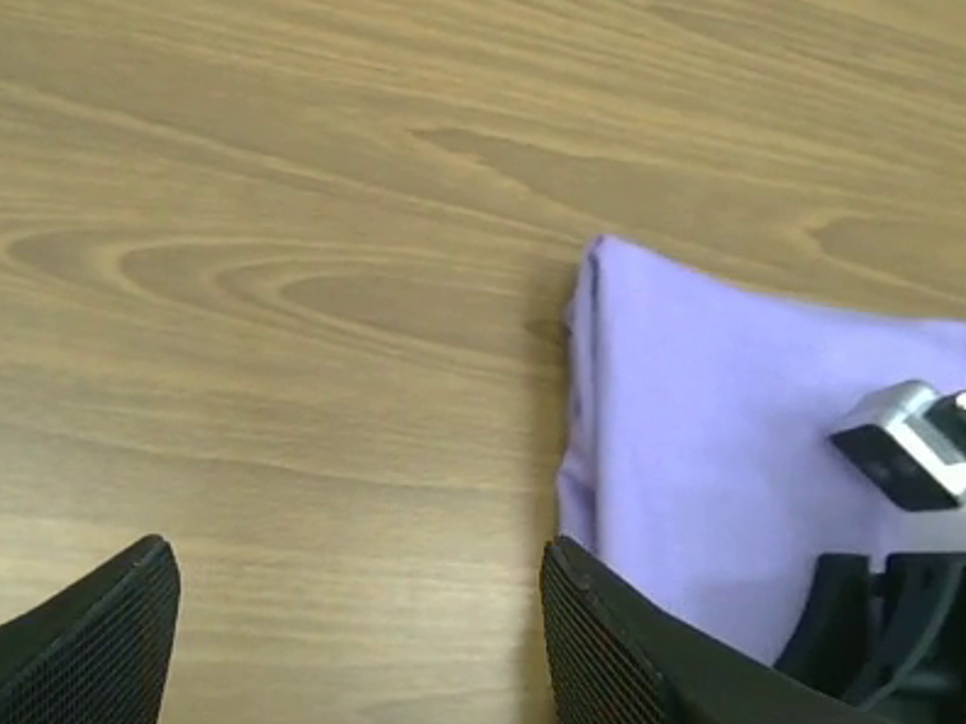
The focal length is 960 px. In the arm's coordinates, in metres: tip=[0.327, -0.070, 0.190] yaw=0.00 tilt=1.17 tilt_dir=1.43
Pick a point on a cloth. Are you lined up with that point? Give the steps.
Cloth: at (706, 483)
Where the gripper would land if it went straight down: (207, 638)
Offset right in the picture ≈ 0.188 m
Offset up in the picture ≈ 0.061 m
Picture right, in the arm's axes = (cos(yaw), sin(yaw)) = (cos(0.00), sin(0.00)) = (1.000, 0.000)
Picture up, in the arm's axes = (-sin(yaw), cos(yaw)) = (0.000, 1.000)
Move = offset right × picture right + offset up × picture up = 0.188 × (1.000, 0.000) + 0.061 × (0.000, 1.000) = (0.188, 0.061) m
Goal = tip + move = (0.327, -0.070) + (0.188, 0.061) = (0.515, -0.009) m
Length of the move = √(0.188² + 0.061²) = 0.198 m
Lined up (within 0.02 m)? 0.198 ≥ 0.02, so no
